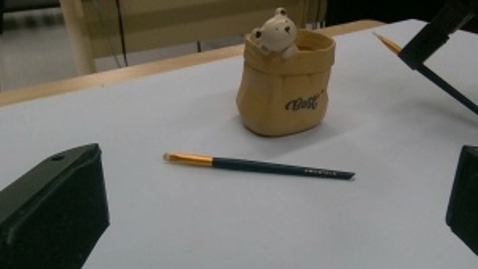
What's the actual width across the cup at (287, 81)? Roughly 7.5 cm.
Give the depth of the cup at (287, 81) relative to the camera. Close to 28.2 cm.
